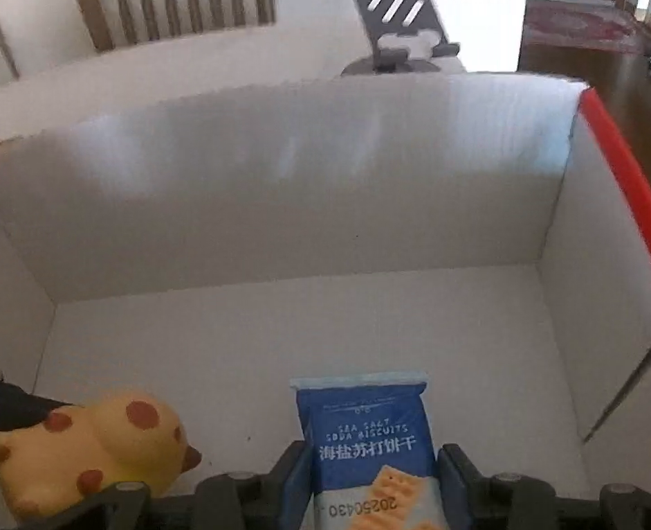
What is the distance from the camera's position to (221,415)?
217 mm

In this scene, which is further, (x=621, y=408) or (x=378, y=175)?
(x=378, y=175)

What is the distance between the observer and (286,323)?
0.801 feet

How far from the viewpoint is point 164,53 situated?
1.591 ft

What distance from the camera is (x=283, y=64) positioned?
1.405ft

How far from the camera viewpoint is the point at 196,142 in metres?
0.200

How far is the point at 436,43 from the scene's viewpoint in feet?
1.111

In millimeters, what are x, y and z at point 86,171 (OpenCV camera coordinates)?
(-104, -43, 206)

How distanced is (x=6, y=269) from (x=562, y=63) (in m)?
2.199

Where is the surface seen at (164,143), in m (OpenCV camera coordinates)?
(-0.065, -0.050, 0.199)

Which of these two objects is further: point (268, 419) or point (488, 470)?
point (268, 419)

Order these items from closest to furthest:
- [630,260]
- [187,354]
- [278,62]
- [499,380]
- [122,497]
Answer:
[122,497] < [630,260] < [499,380] < [187,354] < [278,62]

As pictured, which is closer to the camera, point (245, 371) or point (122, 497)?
point (122, 497)

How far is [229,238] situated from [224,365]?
0.193ft

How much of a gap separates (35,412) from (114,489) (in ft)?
0.261

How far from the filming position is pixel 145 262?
0.814 ft

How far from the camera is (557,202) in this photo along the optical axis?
8.36 inches

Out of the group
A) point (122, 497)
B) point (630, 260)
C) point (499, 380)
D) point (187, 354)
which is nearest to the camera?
point (122, 497)

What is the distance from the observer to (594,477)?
16.8cm

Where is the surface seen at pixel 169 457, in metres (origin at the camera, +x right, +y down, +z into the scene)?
(-0.050, 0.059, 0.148)

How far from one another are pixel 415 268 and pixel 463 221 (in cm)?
3.8

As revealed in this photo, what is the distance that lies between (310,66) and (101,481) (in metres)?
0.376

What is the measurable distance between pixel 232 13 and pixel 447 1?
485 mm
